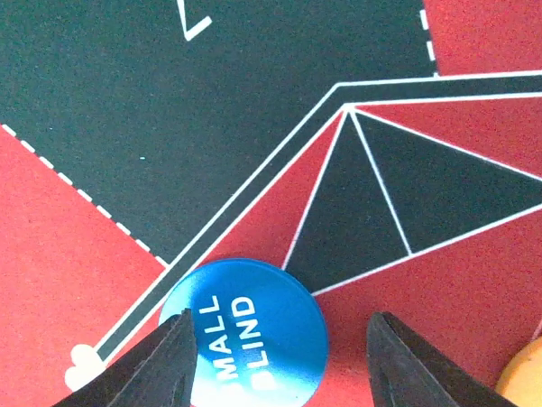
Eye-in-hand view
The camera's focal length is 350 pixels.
Question: How far does the camera sit from the spot at x=59, y=323?
[A] 10.8cm [B] 18.7cm
Answer: A

Question: Camera distance of the round orange marker disc at x=536, y=379?
[A] 8.7cm [B] 16.1cm [C] 2.5cm [D] 4.7cm
Answer: A

Question: Camera distance of the spot at x=233, y=8?
[A] 9.1cm [B] 4.9cm [C] 1.4cm [D] 2.6cm
Answer: A

Question: How far into the scene is the spot at x=356, y=265, counting from the camera?
[A] 26.2cm [B] 43.7cm [C] 15.7cm [D] 9.4cm
Answer: D

Question: How far is the spot at x=497, y=196 from where the picture was taken?
[A] 5.8cm [B] 8.7cm
Answer: B

Question: Check whether the distance from the camera to the spot at x=507, y=200 is below 20cm.
[A] Yes [B] No
Answer: A

